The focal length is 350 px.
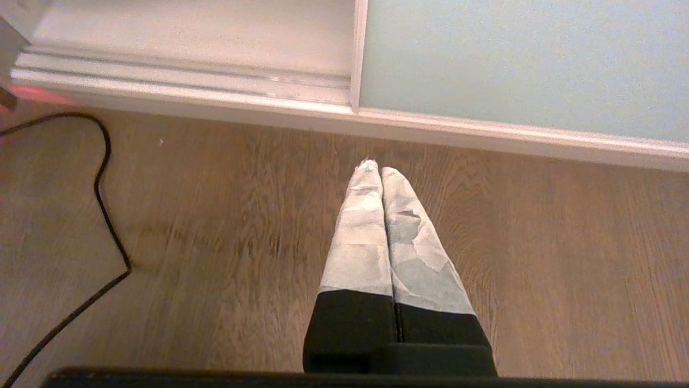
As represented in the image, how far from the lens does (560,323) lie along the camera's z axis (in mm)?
670

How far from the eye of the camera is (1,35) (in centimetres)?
70.2

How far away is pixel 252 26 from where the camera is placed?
2.560ft

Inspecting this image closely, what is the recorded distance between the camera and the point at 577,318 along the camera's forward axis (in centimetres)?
67.4

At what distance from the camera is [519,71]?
568mm

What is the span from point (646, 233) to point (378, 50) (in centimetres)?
70.1

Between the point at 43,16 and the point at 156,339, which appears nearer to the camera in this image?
the point at 156,339

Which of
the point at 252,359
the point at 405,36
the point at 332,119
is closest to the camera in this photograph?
the point at 405,36

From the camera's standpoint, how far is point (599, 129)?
698 millimetres

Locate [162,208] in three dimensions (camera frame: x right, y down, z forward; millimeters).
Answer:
(-384, 28, 715)

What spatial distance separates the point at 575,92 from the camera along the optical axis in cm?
60.6

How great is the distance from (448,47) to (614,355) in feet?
2.13

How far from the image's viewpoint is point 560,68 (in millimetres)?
555

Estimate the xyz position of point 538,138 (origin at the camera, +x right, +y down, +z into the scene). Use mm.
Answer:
(408, -121, 739)

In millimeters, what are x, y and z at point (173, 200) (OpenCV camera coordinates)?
(-365, 12, 722)

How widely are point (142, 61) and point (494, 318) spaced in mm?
909

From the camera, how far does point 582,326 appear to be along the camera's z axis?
668 millimetres

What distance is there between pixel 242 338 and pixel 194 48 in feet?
2.02

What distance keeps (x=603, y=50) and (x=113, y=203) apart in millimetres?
926

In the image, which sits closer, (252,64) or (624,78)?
(624,78)

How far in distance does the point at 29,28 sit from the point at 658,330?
1.44 meters

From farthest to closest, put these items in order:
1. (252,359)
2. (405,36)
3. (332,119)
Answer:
(332,119) > (252,359) > (405,36)
